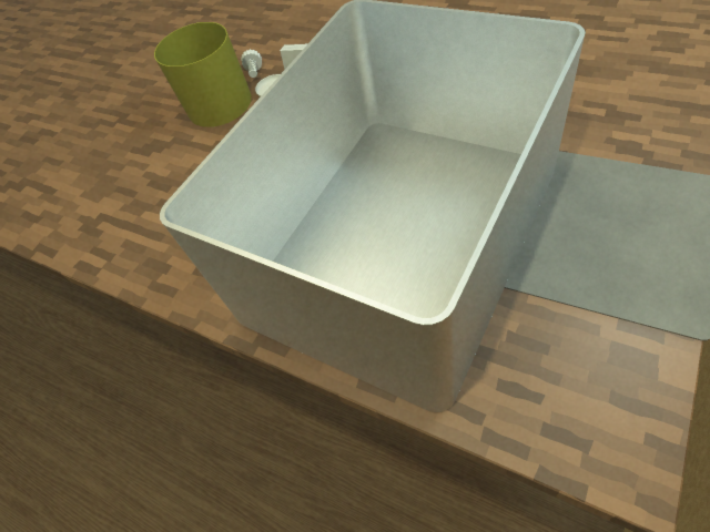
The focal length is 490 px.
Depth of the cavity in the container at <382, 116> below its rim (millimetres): 199 millimeters
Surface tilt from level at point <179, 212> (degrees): 90°
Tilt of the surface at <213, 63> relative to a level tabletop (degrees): 90°
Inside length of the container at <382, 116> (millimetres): 392 millimeters
